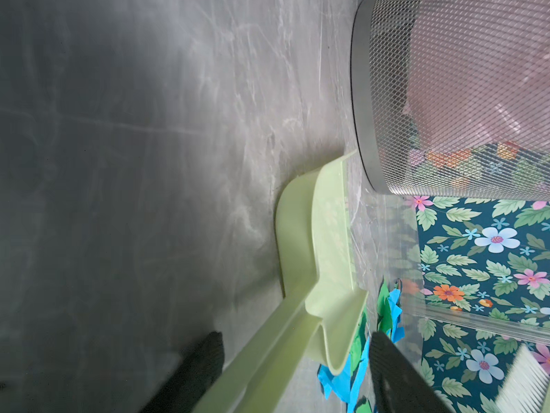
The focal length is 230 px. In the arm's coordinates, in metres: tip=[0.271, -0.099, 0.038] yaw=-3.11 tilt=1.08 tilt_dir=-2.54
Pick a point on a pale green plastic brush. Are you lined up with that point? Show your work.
Pale green plastic brush: pixel (529, 392)
Going straight down, the gripper lands at: (241, 329)
Gap right in the image ≈ 0.277 m
Gap up in the image ≈ -0.128 m
Image right, in the arm's axes = (cos(yaw), sin(yaw)) = (cos(-3.11), sin(-3.11)) = (-1.000, -0.032)
Image up, in the arm's axes = (-sin(yaw), cos(yaw)) = (0.032, -1.000)
Move = gap right × image right + gap up × image up = 0.277 × (-1.000, -0.032) + (-0.128) × (0.032, -1.000) = (-0.281, 0.119) m
New position = tip + move = (0.271, -0.099) + (-0.281, 0.119) = (-0.010, 0.020) m
Length of the move = √((-0.281)² + 0.119²) = 0.305 m
Lined up (within 0.02 m)? 0.305 ≥ 0.02, so no
